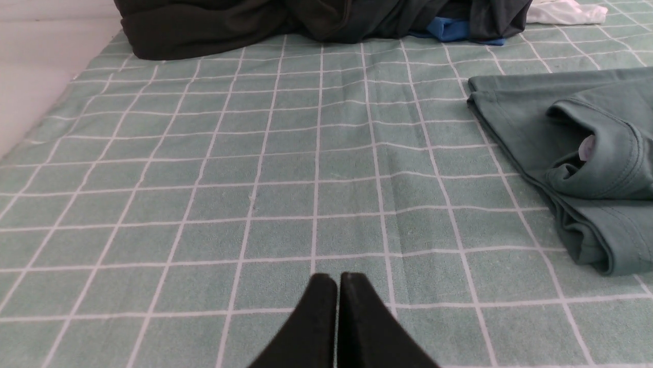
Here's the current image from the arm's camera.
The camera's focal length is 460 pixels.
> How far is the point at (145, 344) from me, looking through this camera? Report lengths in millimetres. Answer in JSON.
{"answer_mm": 258}
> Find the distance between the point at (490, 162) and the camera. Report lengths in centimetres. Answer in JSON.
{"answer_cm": 36.5}
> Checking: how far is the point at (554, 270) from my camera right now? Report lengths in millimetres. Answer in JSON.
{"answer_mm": 276}
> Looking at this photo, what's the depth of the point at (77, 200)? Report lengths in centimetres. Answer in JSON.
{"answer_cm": 36.4}
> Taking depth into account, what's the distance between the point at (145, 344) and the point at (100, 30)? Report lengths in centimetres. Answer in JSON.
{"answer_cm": 59.1}
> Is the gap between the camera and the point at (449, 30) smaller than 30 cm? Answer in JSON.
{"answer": false}
